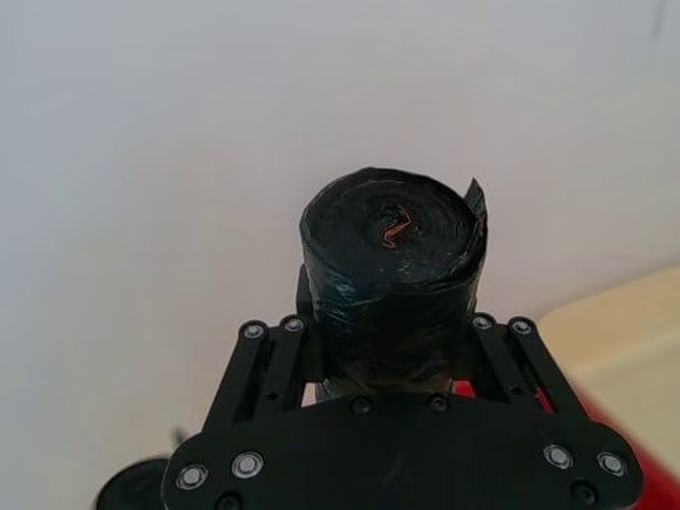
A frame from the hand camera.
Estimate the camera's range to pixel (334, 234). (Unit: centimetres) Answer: 14.3 cm
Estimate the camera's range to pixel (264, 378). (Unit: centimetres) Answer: 14.9 cm
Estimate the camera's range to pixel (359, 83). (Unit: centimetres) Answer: 39.1 cm
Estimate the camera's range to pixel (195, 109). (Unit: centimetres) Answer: 36.9 cm
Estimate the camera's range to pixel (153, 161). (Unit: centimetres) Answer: 37.5 cm
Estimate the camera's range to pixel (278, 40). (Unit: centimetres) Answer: 36.4 cm
